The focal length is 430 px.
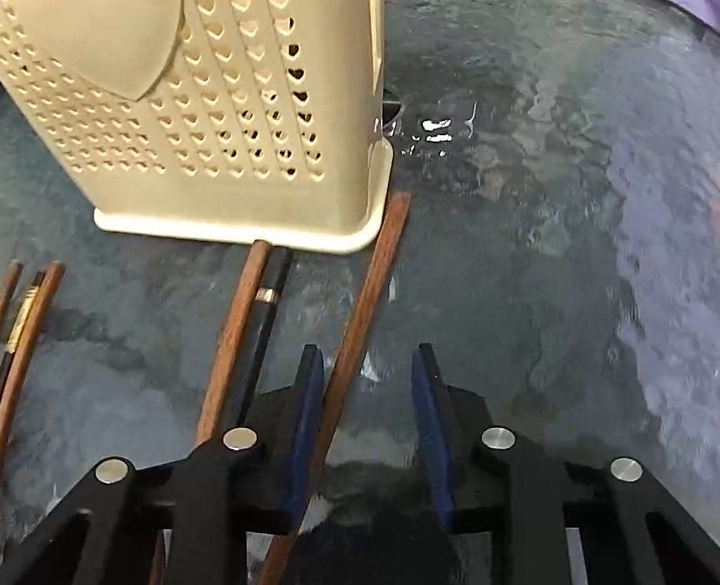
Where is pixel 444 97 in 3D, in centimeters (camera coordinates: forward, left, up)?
(20.0, -4.3, 9.8)

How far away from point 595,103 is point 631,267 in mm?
109

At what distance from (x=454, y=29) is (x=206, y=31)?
0.22m

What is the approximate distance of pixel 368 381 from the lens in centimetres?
13.3

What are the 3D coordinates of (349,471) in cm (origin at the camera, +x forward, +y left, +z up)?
(12.0, 0.3, -5.3)

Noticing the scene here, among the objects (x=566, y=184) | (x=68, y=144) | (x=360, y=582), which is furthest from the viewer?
(x=566, y=184)

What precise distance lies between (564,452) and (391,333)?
69 mm

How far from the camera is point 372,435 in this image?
12.4cm

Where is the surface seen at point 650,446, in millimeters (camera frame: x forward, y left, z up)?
(112, -94, -54)

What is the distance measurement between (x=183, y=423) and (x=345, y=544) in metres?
0.06

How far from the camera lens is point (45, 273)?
15.7 cm

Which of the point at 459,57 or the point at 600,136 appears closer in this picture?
the point at 600,136

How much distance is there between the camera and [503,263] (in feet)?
0.49

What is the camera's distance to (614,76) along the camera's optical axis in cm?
21.0

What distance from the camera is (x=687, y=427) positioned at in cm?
11.2

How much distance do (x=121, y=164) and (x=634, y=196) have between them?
0.21 m

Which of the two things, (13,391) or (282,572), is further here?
(13,391)

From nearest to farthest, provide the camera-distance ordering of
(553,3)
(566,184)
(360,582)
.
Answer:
(360,582) → (566,184) → (553,3)

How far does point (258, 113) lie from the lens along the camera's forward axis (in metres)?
0.11

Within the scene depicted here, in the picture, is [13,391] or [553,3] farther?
[553,3]

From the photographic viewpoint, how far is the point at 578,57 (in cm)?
22.0

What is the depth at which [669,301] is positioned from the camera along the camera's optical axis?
13.6 centimetres

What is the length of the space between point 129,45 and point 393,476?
138mm
